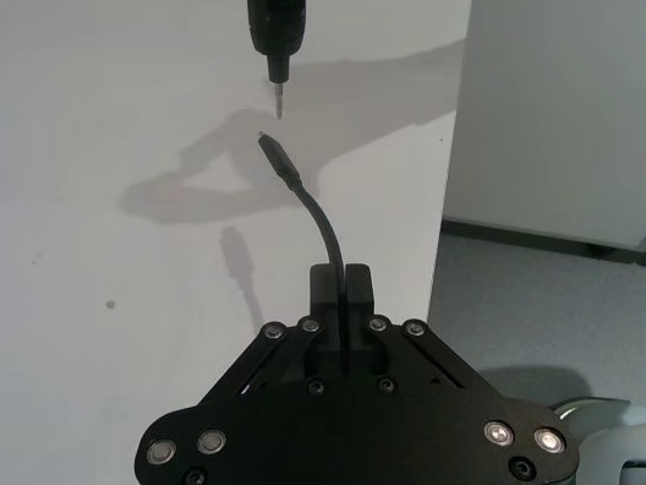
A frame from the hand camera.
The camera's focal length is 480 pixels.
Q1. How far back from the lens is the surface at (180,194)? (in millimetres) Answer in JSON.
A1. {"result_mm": 335}

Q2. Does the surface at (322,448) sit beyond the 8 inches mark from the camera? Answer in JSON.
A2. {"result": false}

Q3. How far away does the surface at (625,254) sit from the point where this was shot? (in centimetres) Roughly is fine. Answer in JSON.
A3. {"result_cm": 145}

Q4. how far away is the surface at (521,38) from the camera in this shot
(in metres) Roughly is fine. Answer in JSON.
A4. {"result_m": 0.93}

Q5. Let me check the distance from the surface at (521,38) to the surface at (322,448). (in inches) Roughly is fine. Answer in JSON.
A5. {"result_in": 40}

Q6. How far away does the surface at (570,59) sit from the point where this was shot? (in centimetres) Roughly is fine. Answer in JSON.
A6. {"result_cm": 94}

